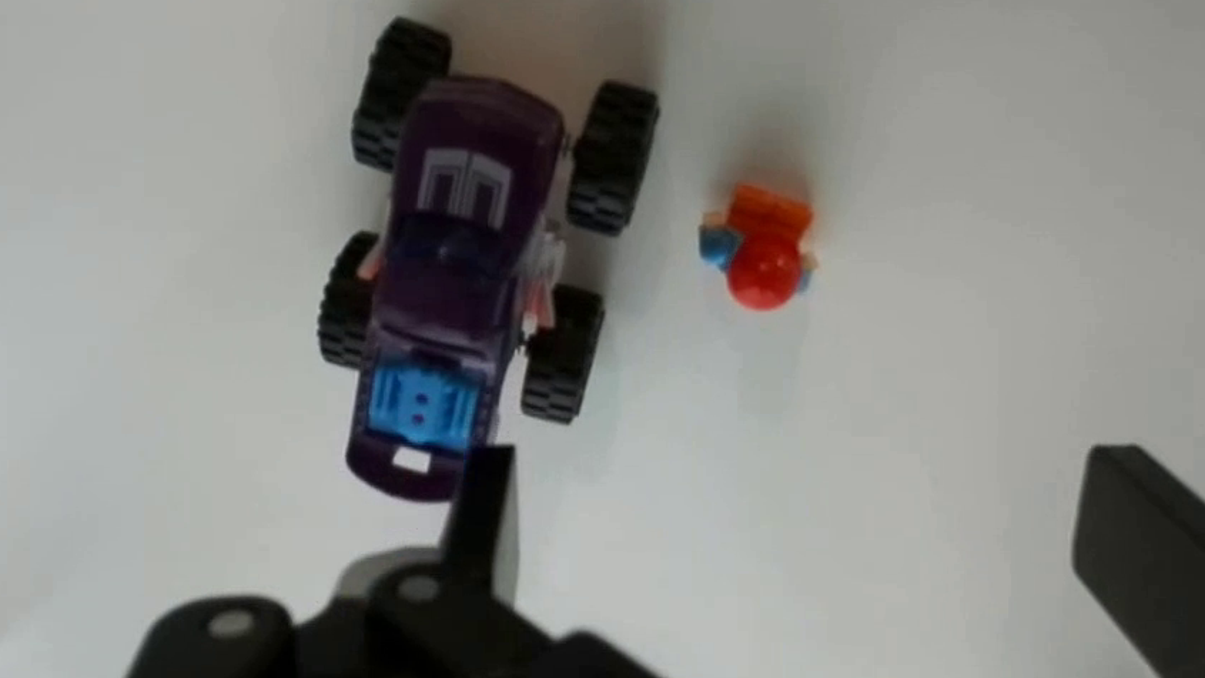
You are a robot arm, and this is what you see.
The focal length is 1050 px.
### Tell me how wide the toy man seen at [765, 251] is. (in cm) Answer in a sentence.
I'd put it at 2.2cm.

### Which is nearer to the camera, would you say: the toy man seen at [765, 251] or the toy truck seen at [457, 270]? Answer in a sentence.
The toy truck is the nearer one.

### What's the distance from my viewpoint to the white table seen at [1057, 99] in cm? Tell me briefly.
Around 20.2cm.

